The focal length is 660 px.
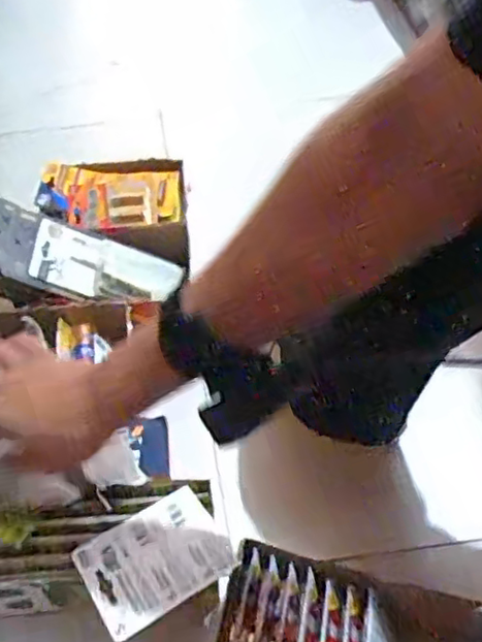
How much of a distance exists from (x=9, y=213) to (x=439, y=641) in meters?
0.634

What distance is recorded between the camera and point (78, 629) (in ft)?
1.988

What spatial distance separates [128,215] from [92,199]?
0.058 metres

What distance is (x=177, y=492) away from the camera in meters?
0.583

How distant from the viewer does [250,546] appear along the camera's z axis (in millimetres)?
569

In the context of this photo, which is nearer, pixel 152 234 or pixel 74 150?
pixel 152 234

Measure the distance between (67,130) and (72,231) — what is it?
1.478 ft

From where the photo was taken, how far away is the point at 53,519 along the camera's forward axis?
0.576 meters

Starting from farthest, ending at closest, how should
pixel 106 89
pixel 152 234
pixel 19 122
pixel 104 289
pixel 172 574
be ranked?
pixel 106 89, pixel 19 122, pixel 152 234, pixel 104 289, pixel 172 574

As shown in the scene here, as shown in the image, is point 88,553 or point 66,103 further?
point 66,103

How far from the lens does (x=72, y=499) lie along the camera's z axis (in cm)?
58.4

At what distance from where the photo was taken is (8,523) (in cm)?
56.8

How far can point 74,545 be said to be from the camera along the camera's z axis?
0.568m

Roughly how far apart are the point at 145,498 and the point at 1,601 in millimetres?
158

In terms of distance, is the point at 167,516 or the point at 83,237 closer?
the point at 167,516

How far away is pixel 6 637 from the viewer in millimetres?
591

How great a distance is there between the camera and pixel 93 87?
1.219 m

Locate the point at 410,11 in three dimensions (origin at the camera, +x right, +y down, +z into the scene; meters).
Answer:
(0.288, -0.529, 1.173)

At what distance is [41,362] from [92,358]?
0.239 m

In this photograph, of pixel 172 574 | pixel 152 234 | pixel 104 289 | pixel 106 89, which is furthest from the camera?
pixel 106 89

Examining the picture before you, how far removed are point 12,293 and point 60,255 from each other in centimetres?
7.0

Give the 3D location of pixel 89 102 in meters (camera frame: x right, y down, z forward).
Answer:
(-0.279, -0.400, 1.210)

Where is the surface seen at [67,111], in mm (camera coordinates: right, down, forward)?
(-303, -364, 1149)
